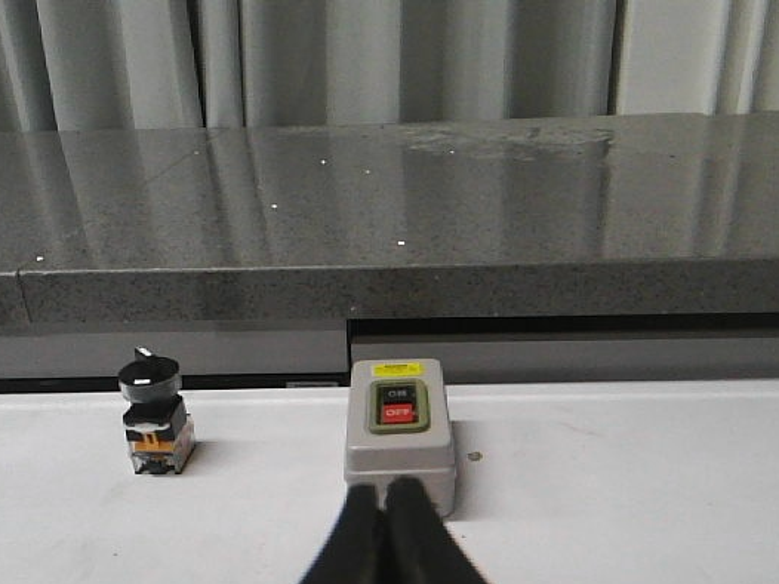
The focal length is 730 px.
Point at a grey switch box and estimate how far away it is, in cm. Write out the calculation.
Position in the image: (399, 414)
Edge pixels: (347, 437), (450, 437)
Size in pixels = 450 − 347 = 103 px
Physical size ≈ 5.5 cm
Depth = focal length × physical size / size in pixels = 730 × 5.5 / 103 = 39.0 cm
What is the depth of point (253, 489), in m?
0.429
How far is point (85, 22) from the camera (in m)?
1.026
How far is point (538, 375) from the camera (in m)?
0.533
